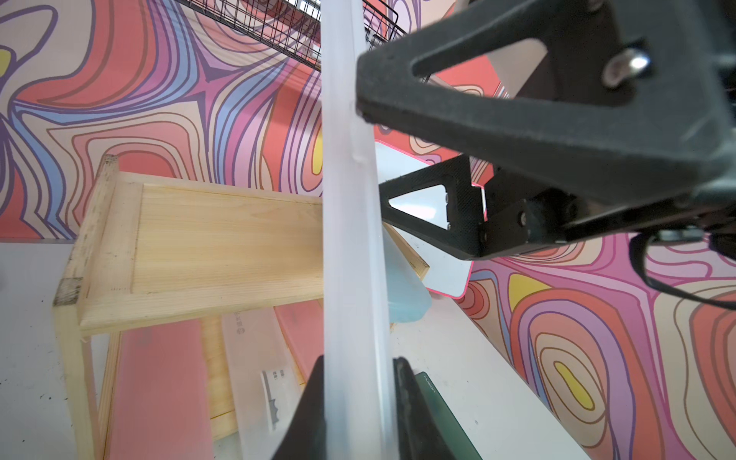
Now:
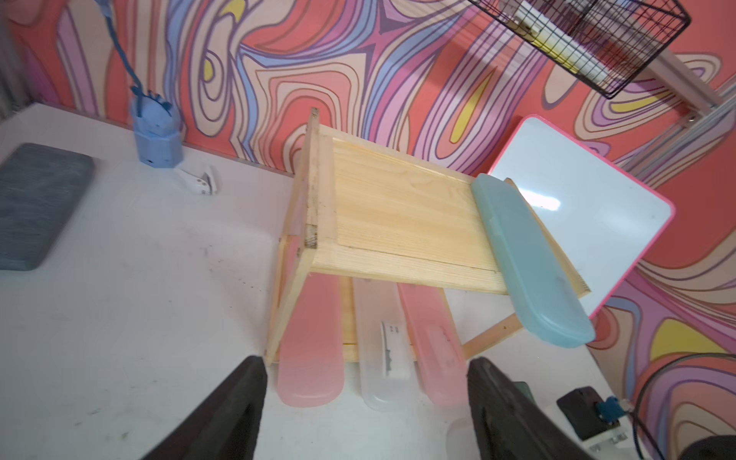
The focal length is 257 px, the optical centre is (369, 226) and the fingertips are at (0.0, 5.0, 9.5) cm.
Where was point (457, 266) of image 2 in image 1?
[299, 278]
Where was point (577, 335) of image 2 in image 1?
[418, 307]
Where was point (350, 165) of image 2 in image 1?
[168, 208]
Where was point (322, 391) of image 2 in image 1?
out of view
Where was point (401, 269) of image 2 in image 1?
[225, 299]
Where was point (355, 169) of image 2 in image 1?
[175, 211]
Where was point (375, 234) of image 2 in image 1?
[194, 271]
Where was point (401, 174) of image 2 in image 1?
[238, 208]
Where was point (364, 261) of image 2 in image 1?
[171, 302]
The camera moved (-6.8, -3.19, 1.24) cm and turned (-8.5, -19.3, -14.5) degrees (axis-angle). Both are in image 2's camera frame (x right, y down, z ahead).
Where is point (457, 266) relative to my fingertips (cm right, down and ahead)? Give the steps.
Same point in image 1: (299, 278)
Lens distortion: small
Corrected for the turn = (299, 278) rotated by (8.5, 19.3, 14.5) degrees = (381, 231)
Disparity in x = 381 - 457 = -76 px
Pixels from centre = 381 - 369 = 12 px
Depth = (focal length × move right - pixels from centre × move ahead) / disparity = (257 × (-6.8) - 12 × 1.24) / (-76) = (-1747.6 - 14.88) / (-76) = -1762.48 / (-76) = 23.2 cm
Right of the camera ≈ 7.9 cm
Down from the camera ≈ 3.4 cm
Offset = (right, down, depth) - fingertips = (7.9, 3.4, 23.2) - (0.0, 5.0, 9.5) = (7.9, -1.6, 13.7) cm
Between the fingers? no
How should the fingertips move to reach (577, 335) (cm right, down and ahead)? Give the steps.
Same point in image 1: (418, 307)
Lens distortion: small
Corrected for the turn = (418, 307) rotated by (8.5, 19.3, 14.5) degrees = (493, 295)
Disparity in x = 493 - 577 = -84 px
Pixels from centre = 493 - 369 = 124 px
Depth = (focal length × move right - pixels from centre × move ahead) / disparity = (257 × (-6.8) - 124 × 1.24) / (-84) = (-1747.6 - 153.76) / (-84) = -1901.36 / (-84) = 22.6 cm
Right of the camera ≈ 18.3 cm
Down from the camera ≈ 9.0 cm
Offset = (right, down, depth) - fingertips = (18.3, 9.0, 22.6) - (0.0, 5.0, 9.5) = (18.3, 4.0, 13.1) cm
Between the fingers? no
